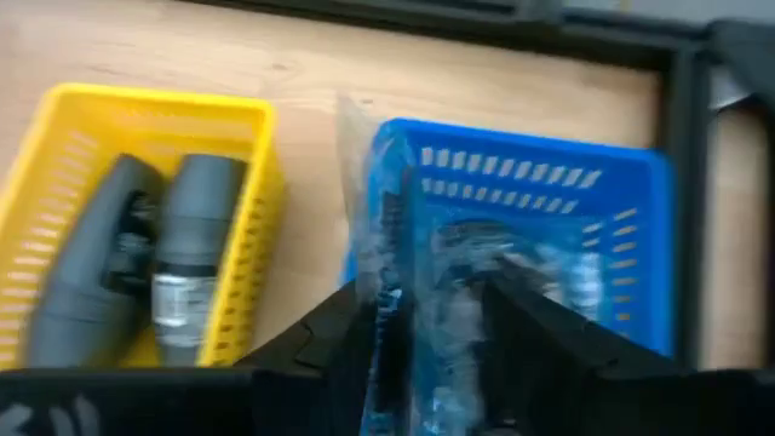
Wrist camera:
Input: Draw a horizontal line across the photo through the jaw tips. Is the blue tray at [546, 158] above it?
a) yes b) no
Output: a
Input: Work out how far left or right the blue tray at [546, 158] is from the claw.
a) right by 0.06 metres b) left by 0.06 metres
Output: a
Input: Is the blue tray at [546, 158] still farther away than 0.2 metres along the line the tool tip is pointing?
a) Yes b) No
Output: b
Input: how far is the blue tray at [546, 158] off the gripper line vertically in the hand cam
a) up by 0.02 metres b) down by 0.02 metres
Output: a
